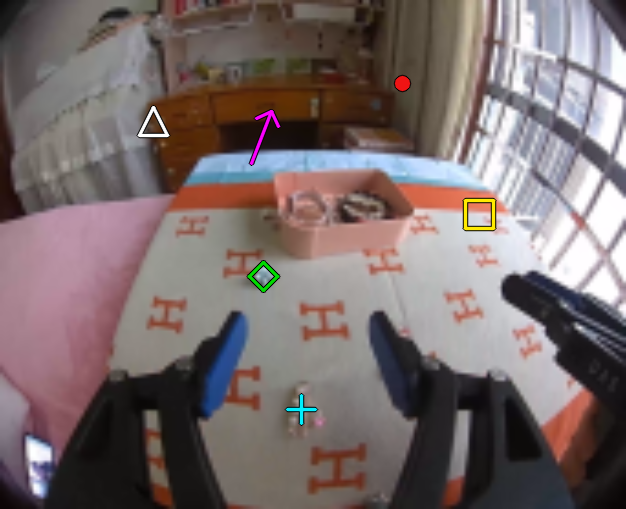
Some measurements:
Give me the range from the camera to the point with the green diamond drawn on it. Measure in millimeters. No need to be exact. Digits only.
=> 267
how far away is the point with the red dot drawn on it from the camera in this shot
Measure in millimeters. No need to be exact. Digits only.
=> 906
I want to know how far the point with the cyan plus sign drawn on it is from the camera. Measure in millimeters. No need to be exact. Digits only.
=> 183
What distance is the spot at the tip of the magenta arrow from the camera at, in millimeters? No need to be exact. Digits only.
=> 970
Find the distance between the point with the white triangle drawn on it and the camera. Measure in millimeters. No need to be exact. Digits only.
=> 900
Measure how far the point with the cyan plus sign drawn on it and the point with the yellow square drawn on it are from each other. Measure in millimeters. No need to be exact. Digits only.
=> 437
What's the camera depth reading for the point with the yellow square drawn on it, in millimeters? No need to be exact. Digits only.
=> 388
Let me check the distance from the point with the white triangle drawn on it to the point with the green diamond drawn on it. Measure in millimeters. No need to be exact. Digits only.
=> 1180
